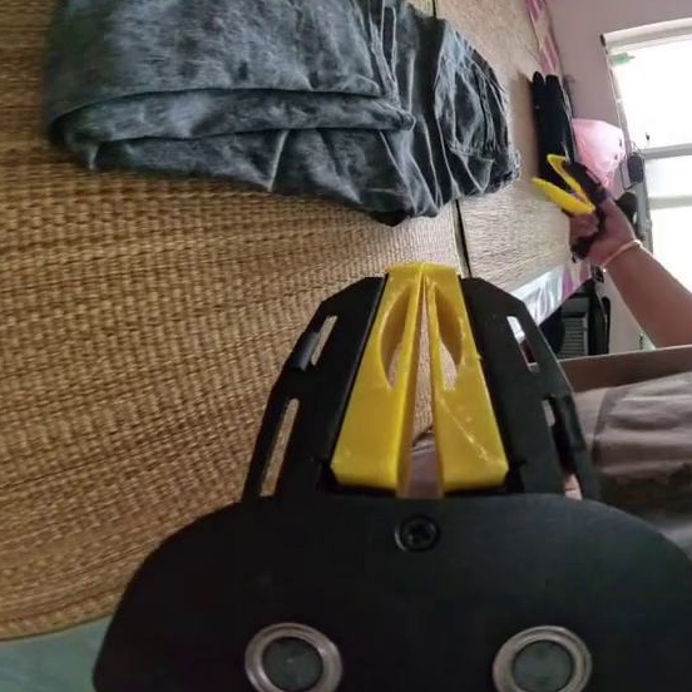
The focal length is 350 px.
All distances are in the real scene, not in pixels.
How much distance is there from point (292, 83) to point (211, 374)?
8.52 inches

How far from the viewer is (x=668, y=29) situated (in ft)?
2.282

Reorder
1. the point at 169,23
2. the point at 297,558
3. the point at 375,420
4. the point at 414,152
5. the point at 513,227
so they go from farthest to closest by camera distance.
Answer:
the point at 513,227
the point at 414,152
the point at 169,23
the point at 375,420
the point at 297,558

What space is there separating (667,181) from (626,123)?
36.4 cm

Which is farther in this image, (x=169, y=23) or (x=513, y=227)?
(x=513, y=227)

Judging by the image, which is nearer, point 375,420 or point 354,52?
point 375,420

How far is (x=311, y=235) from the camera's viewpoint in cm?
27.3

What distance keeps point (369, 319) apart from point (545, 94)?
3.368ft

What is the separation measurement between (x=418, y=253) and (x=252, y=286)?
0.204 m

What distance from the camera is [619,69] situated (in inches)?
39.79

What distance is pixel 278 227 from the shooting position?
0.253 m

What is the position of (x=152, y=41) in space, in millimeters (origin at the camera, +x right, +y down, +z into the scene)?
(-135, -172, 151)

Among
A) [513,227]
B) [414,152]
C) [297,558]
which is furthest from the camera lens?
[513,227]

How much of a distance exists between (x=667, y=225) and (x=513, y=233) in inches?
54.42

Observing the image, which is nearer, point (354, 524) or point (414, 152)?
point (354, 524)

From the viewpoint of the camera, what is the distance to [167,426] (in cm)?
21.2

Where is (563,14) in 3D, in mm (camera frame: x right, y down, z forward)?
(1022, -1626, 989)

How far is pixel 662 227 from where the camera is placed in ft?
3.883

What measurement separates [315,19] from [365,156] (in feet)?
0.441

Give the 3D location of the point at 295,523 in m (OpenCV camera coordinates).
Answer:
(-0.010, 0.030, 0.058)

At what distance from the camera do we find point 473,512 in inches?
2.12

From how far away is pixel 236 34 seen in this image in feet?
0.599

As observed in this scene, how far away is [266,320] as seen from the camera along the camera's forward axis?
255mm
